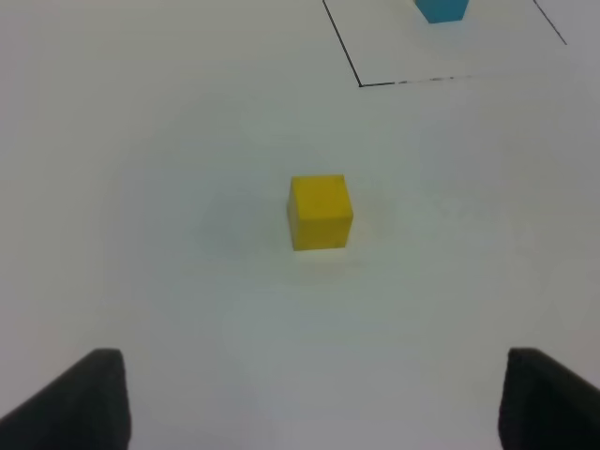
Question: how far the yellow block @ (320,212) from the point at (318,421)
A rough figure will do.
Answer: 13cm.

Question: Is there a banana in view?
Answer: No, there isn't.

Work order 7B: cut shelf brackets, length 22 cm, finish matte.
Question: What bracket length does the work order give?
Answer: The work order gives a bracket length of 22 cm.

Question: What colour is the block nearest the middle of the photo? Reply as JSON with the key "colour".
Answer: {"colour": "yellow"}

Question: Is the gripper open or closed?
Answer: The gripper is open.

